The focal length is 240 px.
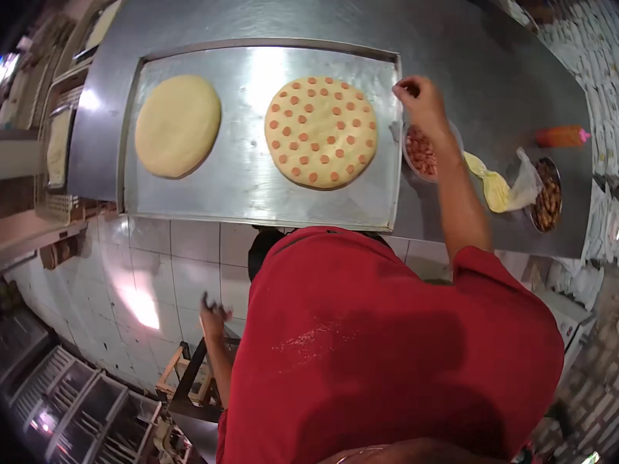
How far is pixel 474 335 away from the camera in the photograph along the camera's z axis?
0.149 metres

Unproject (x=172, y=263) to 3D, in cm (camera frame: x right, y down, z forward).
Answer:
(-94.5, 21.9, 143.2)

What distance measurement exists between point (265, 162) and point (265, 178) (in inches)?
1.42

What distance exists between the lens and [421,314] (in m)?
0.187

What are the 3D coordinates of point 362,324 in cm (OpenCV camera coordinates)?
(4.8, 8.7, 20.6)

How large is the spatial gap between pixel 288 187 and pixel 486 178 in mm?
530

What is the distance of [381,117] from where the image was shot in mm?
491

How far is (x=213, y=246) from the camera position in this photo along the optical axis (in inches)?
55.70

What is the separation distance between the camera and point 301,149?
0.464 metres

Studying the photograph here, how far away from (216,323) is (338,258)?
44.0 centimetres

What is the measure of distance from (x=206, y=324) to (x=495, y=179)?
0.889 metres

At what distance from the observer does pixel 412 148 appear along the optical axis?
490 millimetres

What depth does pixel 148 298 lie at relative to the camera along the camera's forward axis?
1495 mm

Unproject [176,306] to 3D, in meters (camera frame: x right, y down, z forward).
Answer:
(-1.004, 0.559, 1.520)

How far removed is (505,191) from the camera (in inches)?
19.67

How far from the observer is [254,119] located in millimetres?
488
